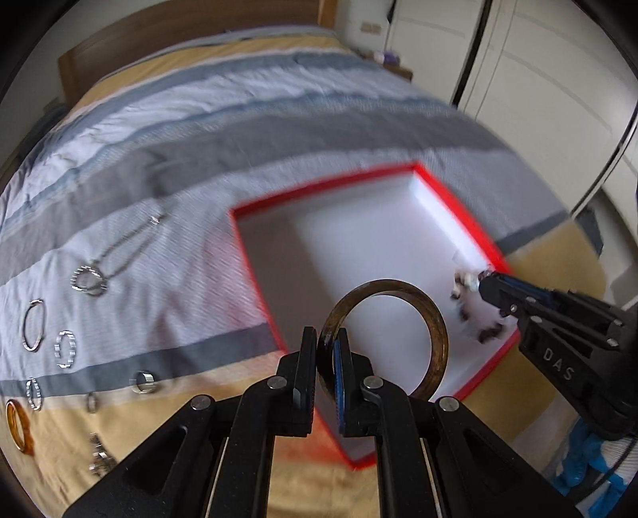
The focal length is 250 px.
Of the spot at pixel column 386, row 181 and the spot at pixel column 381, row 97, the more remote from the camera is the spot at pixel column 381, row 97.
Of the spot at pixel column 345, row 73 and the spot at pixel column 116, row 270, the one with the larger depth is the spot at pixel column 345, row 73.
Comparing the spot at pixel column 276, row 86 and the spot at pixel column 497, row 261, the smaller distance from the camera belongs to the spot at pixel column 497, row 261.
The spot at pixel column 484, row 268 lies at roughly twenty-one centimetres from the camera.
Measured point to point, the spot at pixel column 345, row 73 and the spot at pixel column 276, row 86 are thirty-one centimetres apart.
The straight-line distance between the spot at pixel column 381, row 97 and the spot at pixel column 116, row 270 is sixty centimetres.
